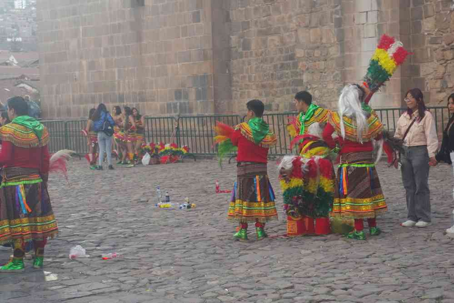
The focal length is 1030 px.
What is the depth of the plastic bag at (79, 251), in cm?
1065.0
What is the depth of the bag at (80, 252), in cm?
1065.0
